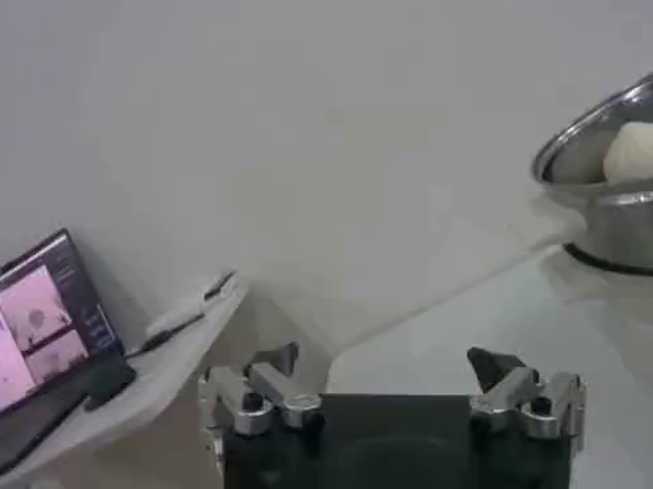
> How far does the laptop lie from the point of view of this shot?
86.6 cm.
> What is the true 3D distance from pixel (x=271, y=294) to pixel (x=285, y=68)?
39.5 cm.
